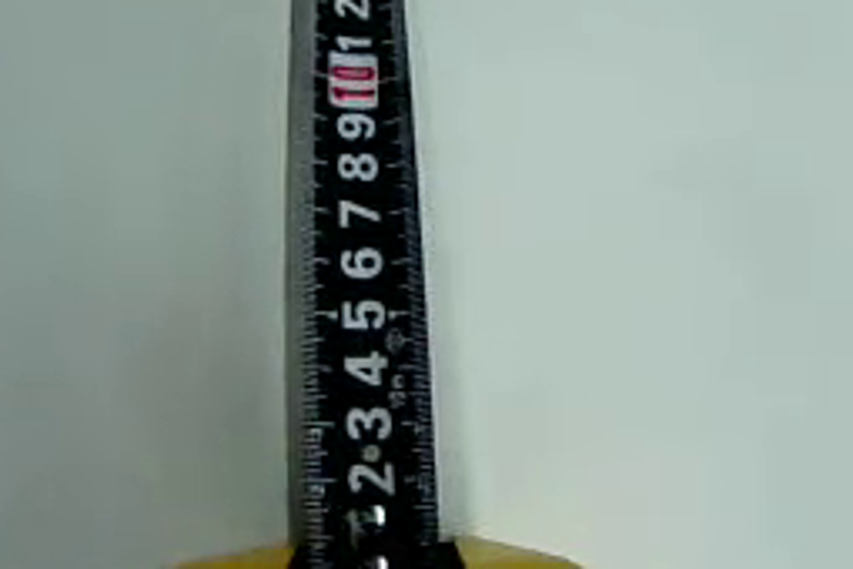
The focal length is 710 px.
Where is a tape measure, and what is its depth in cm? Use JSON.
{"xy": [369, 486], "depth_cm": 11.2}
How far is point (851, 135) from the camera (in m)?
0.15
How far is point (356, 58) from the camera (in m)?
0.14
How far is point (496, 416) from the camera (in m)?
0.13
